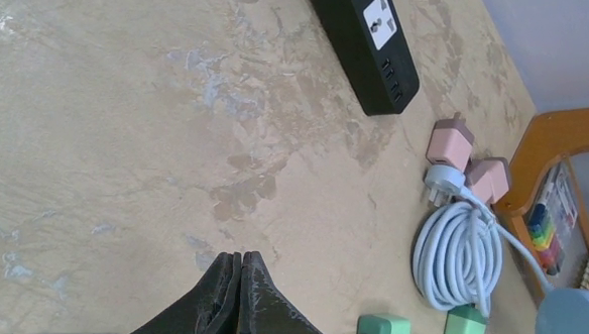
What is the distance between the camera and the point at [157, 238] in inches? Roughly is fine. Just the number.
11
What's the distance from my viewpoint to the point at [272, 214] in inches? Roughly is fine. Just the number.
13
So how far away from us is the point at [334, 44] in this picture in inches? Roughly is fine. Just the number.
14
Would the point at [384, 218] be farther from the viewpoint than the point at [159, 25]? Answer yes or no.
yes
